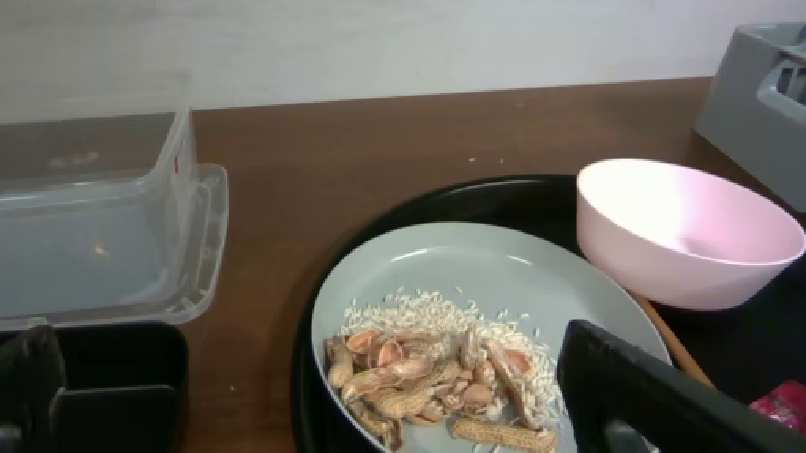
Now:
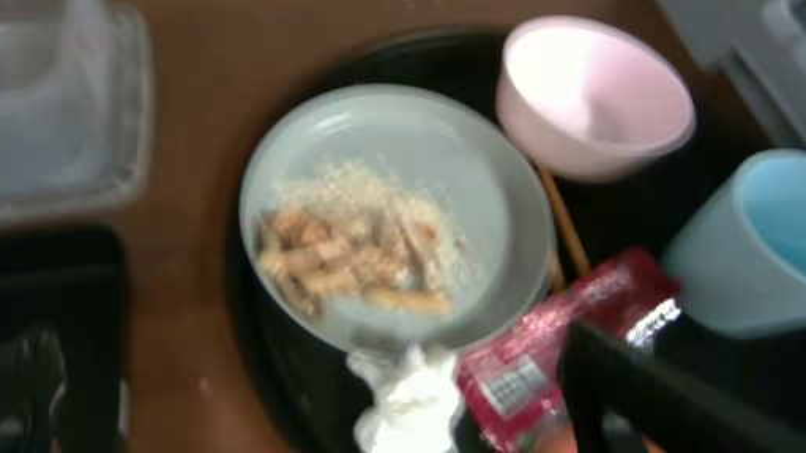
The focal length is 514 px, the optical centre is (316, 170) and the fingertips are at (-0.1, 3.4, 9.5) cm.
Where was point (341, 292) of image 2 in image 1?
[423, 423]
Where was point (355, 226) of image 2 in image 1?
[436, 350]
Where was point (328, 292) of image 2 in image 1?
[408, 421]
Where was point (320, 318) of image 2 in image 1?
[401, 448]
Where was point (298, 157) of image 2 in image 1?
[372, 284]
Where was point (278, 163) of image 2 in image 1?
[350, 289]
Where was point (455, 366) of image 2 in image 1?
out of view
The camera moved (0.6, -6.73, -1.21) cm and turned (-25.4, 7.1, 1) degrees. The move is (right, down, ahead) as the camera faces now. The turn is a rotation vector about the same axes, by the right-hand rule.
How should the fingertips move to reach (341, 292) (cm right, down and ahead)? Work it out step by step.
Match in image 1: (423, 423)
Lens distortion: small
Without the rotation = (423, 423) rotated by (25.4, -7.1, -1) degrees = (352, 174)
Parallax in y = 174 − 292 = -118 px
Pixels from centre = 174 − 170 = 4 px
Depth = (focal length × move down − pixels from centre × move ahead) ÷ parallax = (514 × (-6.73) − 4 × (-1.21)) ÷ (-118) = (-3459.22 − (-4.84)) ÷ (-118) = -3454.38 ÷ (-118) = 29.3 cm
Right of the camera = (x − centre x) × depth ÷ focal length = (341 − 316) × 29.3 ÷ 514 = 1.4 cm
Down from the camera = (y − centre y) × depth ÷ focal length = (292 − 170) × 29.3 ÷ 514 = 7.0 cm
Offset = (right, down, depth) − fingertips = (1.4, 7.0, 29.3) − (-0.1, 3.4, 9.5) = (1.5, 3.6, 19.8) cm
Between the fingers? no
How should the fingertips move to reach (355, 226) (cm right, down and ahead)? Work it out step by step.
Match in image 1: (436, 350)
Lens distortion: small
Without the rotation = (436, 350) rotated by (25.4, -7.1, -1) degrees = (366, 112)
Parallax in y = 112 − 226 = -114 px
Pixels from centre = 112 − 170 = -58 px
Depth = (focal length × move down − pixels from centre × move ahead) ÷ parallax = (514 × (-6.73) − (-58) × (-1.21)) ÷ (-114) = (-3459.22 − 70.18) ÷ (-114) = -3529.4 ÷ (-114) = 31.0 cm
Right of the camera = (x − centre x) × depth ÷ focal length = (355 − 316) × 31.0 ÷ 514 = 2.4 cm
Down from the camera = (y − centre y) × depth ÷ focal length = (226 − 170) × 31.0 ÷ 514 = 3.4 cm
Offset = (right, down, depth) − fingertips = (2.4, 3.4, 31.0) − (-0.1, 3.4, 9.5) = (2.5, 0.0, 21.5) cm
Between the fingers? no
